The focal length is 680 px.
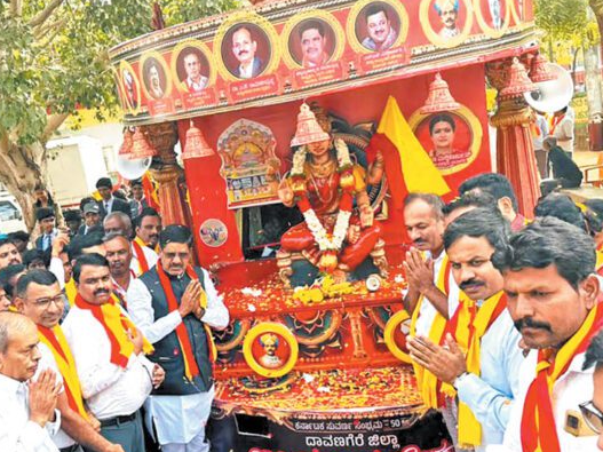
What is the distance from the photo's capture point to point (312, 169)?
5.96 meters

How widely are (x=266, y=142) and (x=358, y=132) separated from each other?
87cm

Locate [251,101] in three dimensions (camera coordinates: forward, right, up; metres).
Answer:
(5.14, -0.39, 0.95)

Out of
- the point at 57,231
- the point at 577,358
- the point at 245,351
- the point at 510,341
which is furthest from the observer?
the point at 57,231

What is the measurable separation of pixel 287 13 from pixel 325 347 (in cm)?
254

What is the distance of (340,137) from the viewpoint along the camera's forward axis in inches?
244

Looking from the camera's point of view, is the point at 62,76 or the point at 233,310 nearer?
the point at 233,310

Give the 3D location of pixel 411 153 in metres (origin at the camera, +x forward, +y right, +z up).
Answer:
(6.13, 0.96, 0.64)

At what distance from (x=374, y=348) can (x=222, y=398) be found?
123cm

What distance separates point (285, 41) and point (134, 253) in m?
2.48

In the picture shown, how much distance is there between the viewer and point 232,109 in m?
5.21

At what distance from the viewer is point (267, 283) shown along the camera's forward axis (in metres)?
6.32

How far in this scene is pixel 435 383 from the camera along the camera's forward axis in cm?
410

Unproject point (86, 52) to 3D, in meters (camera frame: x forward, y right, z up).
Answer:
(9.92, -3.24, 2.63)

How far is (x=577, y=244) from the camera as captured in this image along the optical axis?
8.11 ft

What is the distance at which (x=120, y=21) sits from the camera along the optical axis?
391 inches

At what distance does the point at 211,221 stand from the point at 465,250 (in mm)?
3774

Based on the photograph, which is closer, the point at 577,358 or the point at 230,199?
the point at 577,358

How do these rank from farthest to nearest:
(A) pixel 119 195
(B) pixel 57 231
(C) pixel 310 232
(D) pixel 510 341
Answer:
1. (A) pixel 119 195
2. (B) pixel 57 231
3. (C) pixel 310 232
4. (D) pixel 510 341

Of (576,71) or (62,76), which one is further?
(576,71)

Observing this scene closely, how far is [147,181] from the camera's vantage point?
9140 mm

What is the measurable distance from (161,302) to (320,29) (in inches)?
89.0

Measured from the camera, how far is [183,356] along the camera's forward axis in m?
4.51
